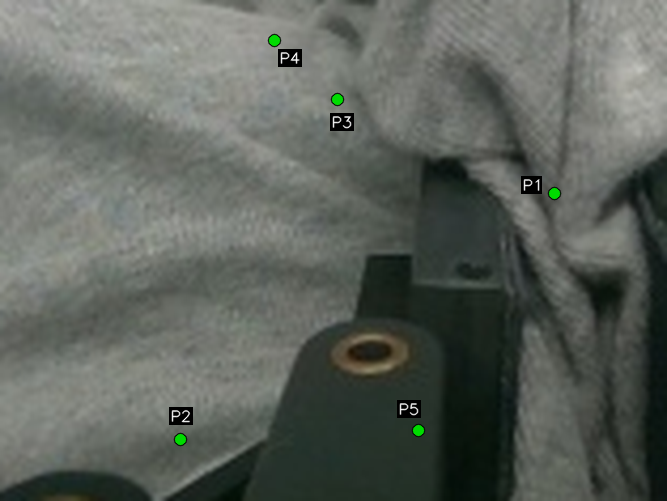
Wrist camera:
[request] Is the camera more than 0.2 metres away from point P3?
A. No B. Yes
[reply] A
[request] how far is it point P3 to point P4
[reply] 0.022 metres
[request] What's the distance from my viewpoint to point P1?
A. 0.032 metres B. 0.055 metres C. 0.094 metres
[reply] C
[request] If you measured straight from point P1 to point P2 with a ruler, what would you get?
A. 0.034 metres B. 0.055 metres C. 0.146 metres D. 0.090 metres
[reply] B
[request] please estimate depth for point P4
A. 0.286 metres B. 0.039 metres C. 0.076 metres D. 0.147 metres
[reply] D
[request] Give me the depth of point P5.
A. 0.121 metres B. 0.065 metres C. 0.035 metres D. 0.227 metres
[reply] B
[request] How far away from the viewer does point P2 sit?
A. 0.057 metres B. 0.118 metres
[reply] B
